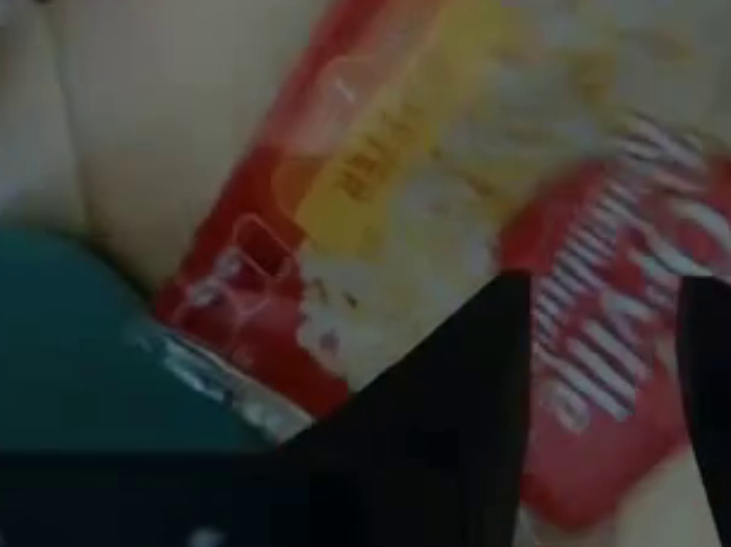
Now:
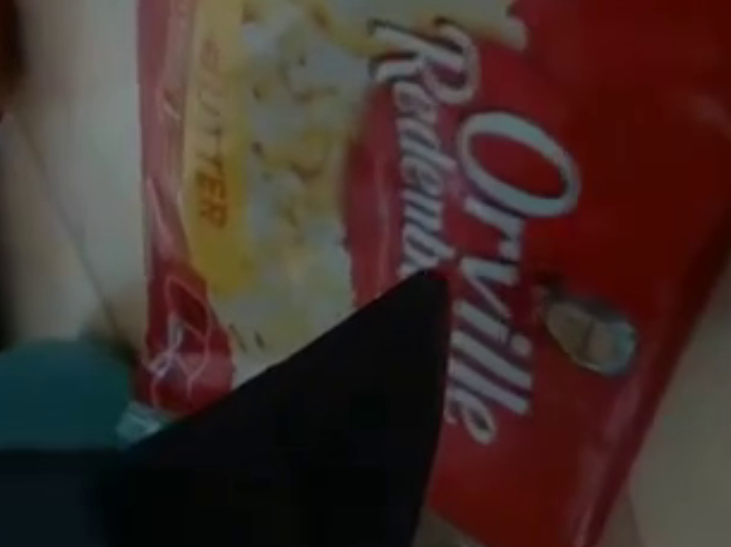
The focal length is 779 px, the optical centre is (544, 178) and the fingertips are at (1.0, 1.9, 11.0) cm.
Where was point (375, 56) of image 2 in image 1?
[618, 132]
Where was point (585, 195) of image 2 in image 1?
out of view
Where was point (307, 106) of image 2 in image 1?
[519, 142]
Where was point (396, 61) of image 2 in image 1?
[637, 143]
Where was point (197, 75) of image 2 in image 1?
[406, 76]
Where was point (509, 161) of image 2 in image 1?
[693, 241]
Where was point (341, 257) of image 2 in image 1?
[482, 258]
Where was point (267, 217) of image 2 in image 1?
[417, 207]
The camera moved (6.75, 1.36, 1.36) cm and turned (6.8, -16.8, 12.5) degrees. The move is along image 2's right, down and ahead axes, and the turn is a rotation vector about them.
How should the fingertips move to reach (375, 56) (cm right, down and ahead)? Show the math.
In image 1: (618, 132)
Lens distortion: small
Corrected for the turn = (618, 132) rotated by (-6.8, 16.8, -12.5) degrees = (858, 182)
Parallax in x = 858 - 375 = 483 px
Pixels from centre = 858 - 544 = 314 px
Depth = (focal length * move right - pixels from centre * move ahead) / parallax = (779 * 6.75 - 314 * 1.36) / 483 = (5258.25 - 427.04) / 483 = 4831.21 / 483 = 10.0 cm
Right of the camera = (x - centre x) * depth / focal length = (375 - 544) * 10.0 / 779 = -2.2 cm
Down from the camera = (y - centre y) * depth / focal length = (56 - 178) * 10.0 / 779 = -1.6 cm
Offset = (right, down, depth) - fingertips = (-2.2, -1.6, 10.0) - (1.0, 1.9, 11.0) = (-3.2, -3.5, -1.0) cm
Would closing now pinch that exact spot? no
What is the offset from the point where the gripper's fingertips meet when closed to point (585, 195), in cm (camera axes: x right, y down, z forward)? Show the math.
In image 1: out of view, so can't triangulate
Depth ≈ 9.5 cm
Right of the camera = (x - centre x) * depth / focal length = (585 - 544) * 9.5 / 779 = 0.5 cm
Down from the camera = (y - centre y) * depth / focal length = (195 - 178) * 9.5 / 779 = 0.2 cm
Offset = (right, down, depth) - fingertips = (0.5, 0.2, 9.5) - (1.0, 1.9, 11.0) = (-0.5, -1.7, -1.5) cm
Would closing now pinch that exact spot? no
